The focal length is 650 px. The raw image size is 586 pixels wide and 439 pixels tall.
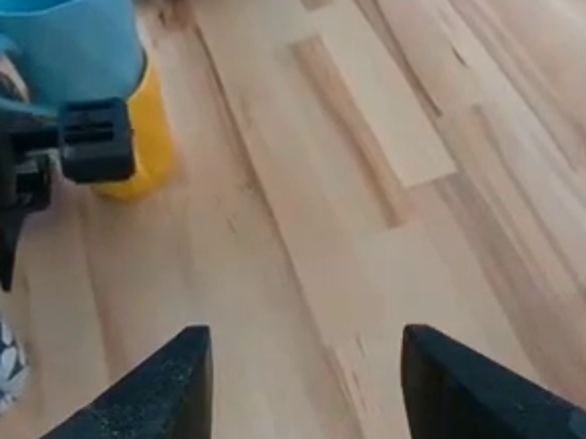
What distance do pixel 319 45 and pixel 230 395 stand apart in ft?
1.01

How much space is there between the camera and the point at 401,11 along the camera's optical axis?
57.0 cm

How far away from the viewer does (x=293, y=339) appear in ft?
1.38

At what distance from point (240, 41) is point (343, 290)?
0.849 feet

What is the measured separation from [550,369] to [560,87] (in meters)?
0.23

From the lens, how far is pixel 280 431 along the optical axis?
38.8 cm

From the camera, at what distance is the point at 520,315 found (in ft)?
1.36

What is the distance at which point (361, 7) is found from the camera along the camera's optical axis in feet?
1.90

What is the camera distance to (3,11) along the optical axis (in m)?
0.35

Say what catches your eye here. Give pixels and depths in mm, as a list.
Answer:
- bright blue mug (61,21): 358 mm

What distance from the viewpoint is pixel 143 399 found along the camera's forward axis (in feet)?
0.24

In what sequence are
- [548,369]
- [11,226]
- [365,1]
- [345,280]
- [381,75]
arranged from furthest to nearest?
[365,1], [381,75], [345,280], [548,369], [11,226]

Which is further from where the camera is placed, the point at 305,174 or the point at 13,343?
the point at 305,174

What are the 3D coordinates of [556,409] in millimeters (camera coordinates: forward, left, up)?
(76, -30, -22)

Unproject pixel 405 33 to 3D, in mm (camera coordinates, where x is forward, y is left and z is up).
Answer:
(556, -93, 155)

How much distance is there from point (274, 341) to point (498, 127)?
23.0 centimetres

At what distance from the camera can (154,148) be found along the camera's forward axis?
1.519ft

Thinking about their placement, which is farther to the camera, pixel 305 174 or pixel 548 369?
pixel 305 174
